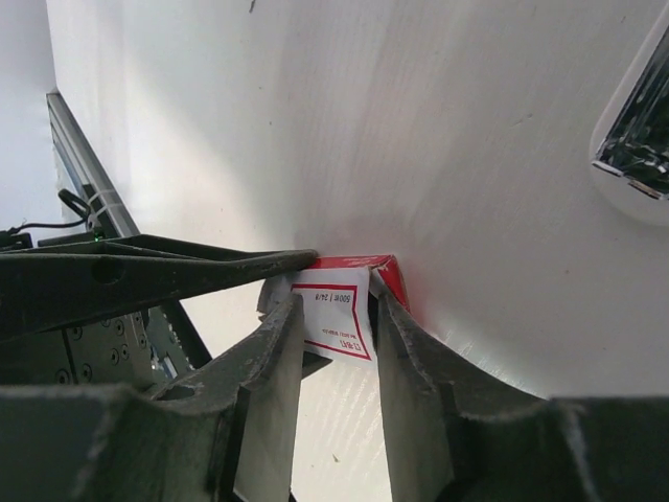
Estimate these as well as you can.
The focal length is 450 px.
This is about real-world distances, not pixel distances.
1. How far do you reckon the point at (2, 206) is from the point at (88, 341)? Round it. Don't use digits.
sixty-nine centimetres
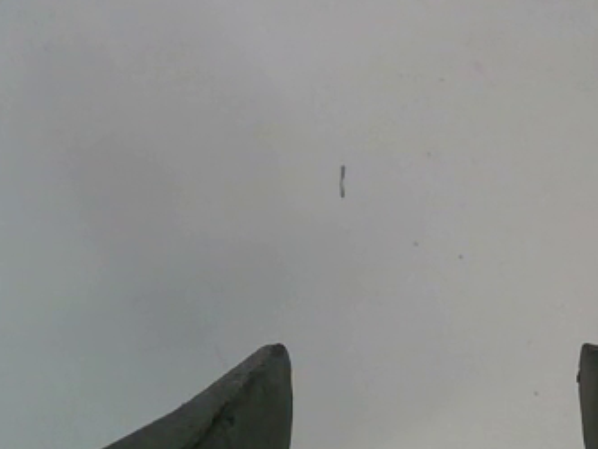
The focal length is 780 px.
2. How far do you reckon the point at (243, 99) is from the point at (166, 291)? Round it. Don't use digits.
eight centimetres
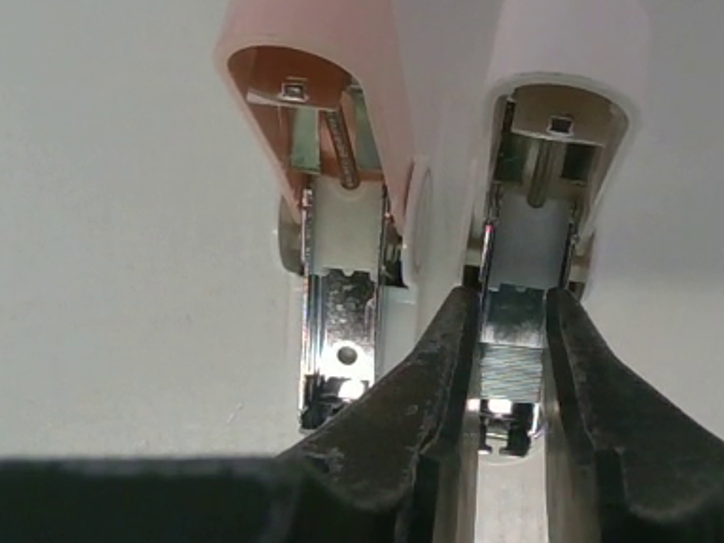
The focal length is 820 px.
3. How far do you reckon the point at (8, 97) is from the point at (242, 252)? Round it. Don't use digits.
six centimetres
